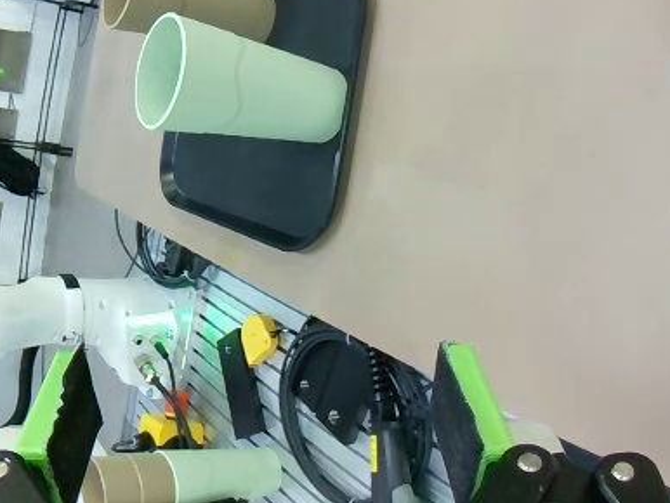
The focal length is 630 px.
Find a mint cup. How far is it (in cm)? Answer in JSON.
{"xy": [207, 80], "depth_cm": 42.9}
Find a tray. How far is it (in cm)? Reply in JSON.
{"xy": [273, 189], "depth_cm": 59.3}
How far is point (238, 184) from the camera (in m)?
0.647
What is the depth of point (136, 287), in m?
1.015
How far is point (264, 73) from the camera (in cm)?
46.0
